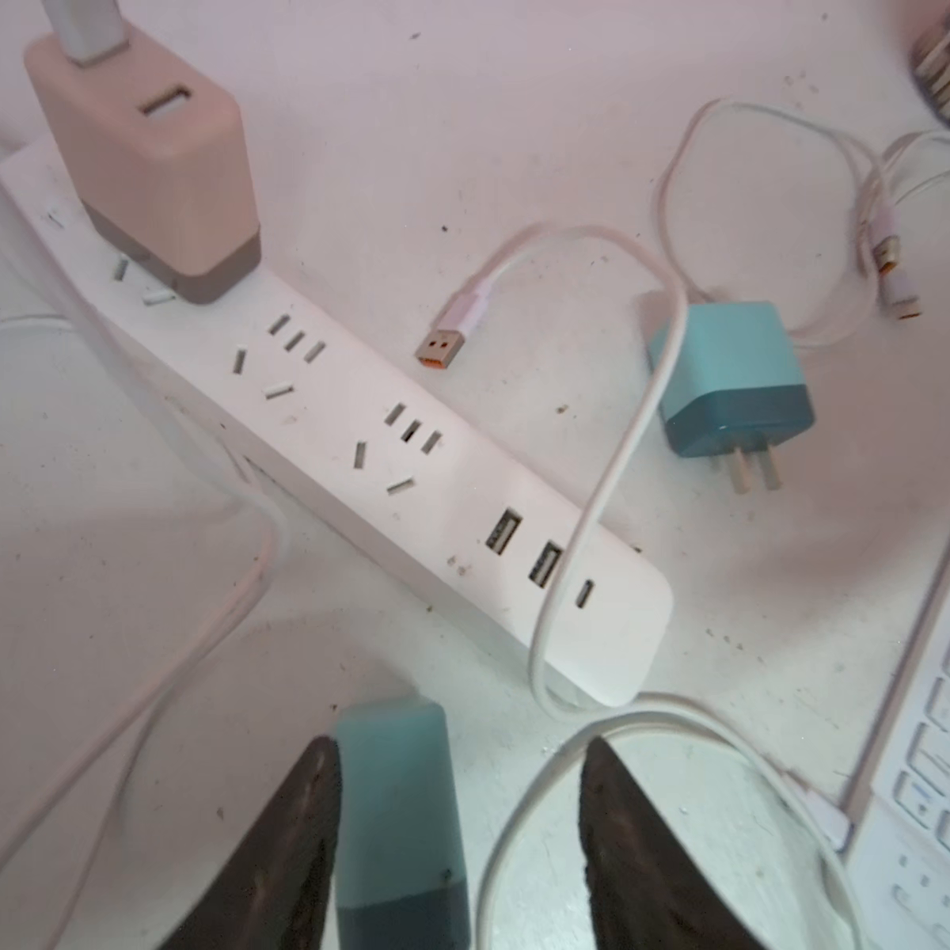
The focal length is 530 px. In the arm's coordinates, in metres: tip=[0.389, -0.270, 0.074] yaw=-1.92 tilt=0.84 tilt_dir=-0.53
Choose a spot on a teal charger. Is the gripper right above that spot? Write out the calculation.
Teal charger: pixel (398, 807)
Where the gripper would land: (436, 751)
Error right in the picture ~ -0.007 m
Error up in the picture ~ -0.009 m
Picture right, in the arm's axes = (cos(yaw), sin(yaw)) = (cos(-1.92), sin(-1.92)) = (-0.342, -0.940)
Picture up, in the arm's axes = (-sin(yaw), cos(yaw)) = (0.940, -0.342)
Move = error right * picture right + error up * picture up = -0.007 * (-0.342, -0.940) + (-0.009) * (0.940, -0.342) = (-0.006, 0.010) m
Target = tip + move = (0.389, -0.270) + (-0.006, 0.010) = (0.383, -0.260) m
Distance to move = sqrt((-0.006)**2 + 0.010**2) = 0.012 m
Lined up (within 0.02 m)? 0.012 < 0.02, so yes
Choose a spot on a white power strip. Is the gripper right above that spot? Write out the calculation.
White power strip: pixel (349, 427)
Where the gripper would land: (436, 751)
Error right in the picture ~ -0.023 m
Error up in the picture ~ 0.075 m
Picture right, in the arm's axes = (cos(yaw), sin(yaw)) = (cos(-1.92), sin(-1.92)) = (-0.342, -0.940)
Picture up, in the arm's axes = (-sin(yaw), cos(yaw)) = (0.940, -0.342)
Move = error right * picture right + error up * picture up = -0.023 * (-0.342, -0.940) + 0.075 * (0.940, -0.342) = (0.078, -0.004) m
Target = tip + move = (0.389, -0.270) + (0.078, -0.004) = (0.467, -0.274) m
Distance to move = sqrt(0.078**2 + (-0.004)**2) = 0.078 m
Lined up (within 0.02 m)? 0.078 >= 0.02, so no
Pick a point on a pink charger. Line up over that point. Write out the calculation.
Pink charger: pixel (144, 157)
Where the gripper would land: (436, 751)
Error right in the picture ~ -0.068 m
Error up in the picture ~ 0.110 m
Picture right, in the arm's axes = (cos(yaw), sin(yaw)) = (cos(-1.92), sin(-1.92)) = (-0.342, -0.940)
Picture up, in the arm's axes = (-sin(yaw), cos(yaw)) = (0.940, -0.342)
Move = error right * picture right + error up * picture up = -0.068 * (-0.342, -0.940) + 0.110 * (0.940, -0.342) = (0.127, 0.026) m
Target = tip + move = (0.389, -0.270) + (0.127, 0.026) = (0.516, -0.244) m
Distance to move = sqrt(0.127**2 + 0.026**2) = 0.130 m
Already lined up (within 0.02 m)? 0.130 >= 0.02, so no
